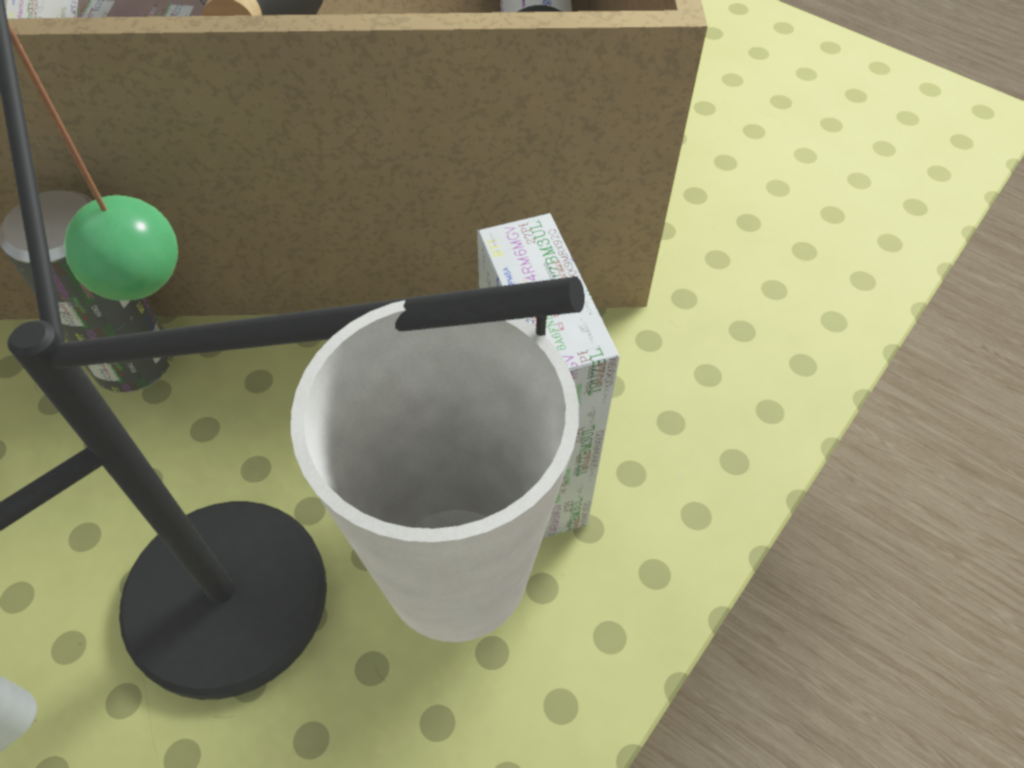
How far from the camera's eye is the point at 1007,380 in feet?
5.323

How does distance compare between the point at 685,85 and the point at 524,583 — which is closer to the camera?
the point at 524,583

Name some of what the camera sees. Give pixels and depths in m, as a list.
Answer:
- cup (439, 460): 0.273 m

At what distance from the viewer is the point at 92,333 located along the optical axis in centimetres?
51.3

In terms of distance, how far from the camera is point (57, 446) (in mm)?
548

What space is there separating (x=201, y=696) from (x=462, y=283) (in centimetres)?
29.3

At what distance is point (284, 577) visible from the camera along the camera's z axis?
0.487 m

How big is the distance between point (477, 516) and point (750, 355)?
1.141ft

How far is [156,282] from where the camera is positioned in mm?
437

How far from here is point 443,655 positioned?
0.478 m

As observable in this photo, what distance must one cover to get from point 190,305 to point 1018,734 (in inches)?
51.32

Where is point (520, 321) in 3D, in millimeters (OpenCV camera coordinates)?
(2, -15, 218)

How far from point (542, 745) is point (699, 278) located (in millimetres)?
336

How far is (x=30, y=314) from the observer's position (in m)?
0.599

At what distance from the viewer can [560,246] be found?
0.410 metres

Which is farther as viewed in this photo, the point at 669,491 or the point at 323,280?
the point at 323,280

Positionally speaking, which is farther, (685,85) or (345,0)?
(345,0)

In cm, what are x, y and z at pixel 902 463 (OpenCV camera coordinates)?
(67.8, 13.8, 152.5)
